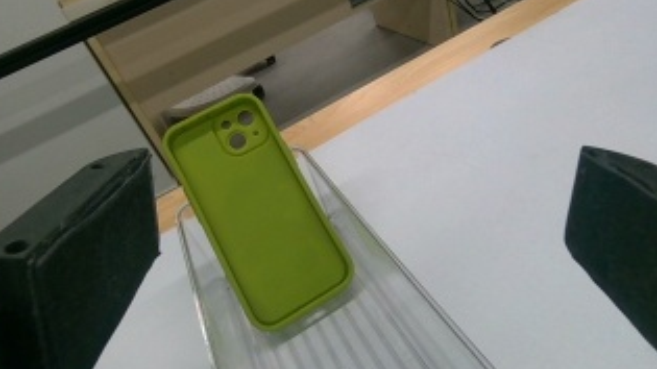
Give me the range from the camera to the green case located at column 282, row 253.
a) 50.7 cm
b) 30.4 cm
b) 30.4 cm
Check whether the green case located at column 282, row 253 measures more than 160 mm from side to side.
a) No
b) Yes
a) No
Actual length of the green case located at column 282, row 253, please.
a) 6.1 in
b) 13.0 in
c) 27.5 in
a) 6.1 in
